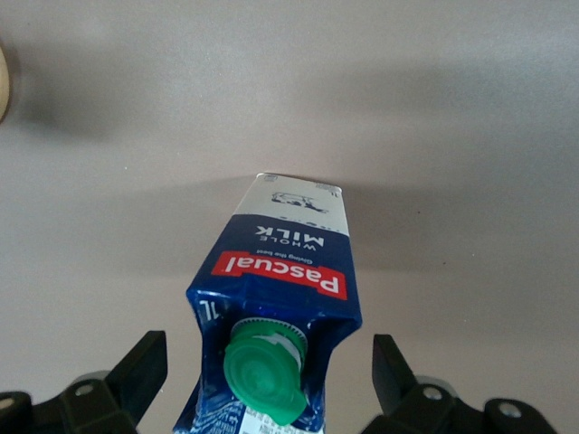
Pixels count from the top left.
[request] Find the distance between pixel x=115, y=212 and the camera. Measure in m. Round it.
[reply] 0.33
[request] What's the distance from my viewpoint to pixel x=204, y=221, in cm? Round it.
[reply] 33
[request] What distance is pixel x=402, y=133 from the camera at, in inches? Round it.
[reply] 11
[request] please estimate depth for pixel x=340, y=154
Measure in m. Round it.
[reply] 0.30
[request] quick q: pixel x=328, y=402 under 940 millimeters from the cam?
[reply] yes
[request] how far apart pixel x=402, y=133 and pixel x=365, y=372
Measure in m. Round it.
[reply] 0.26
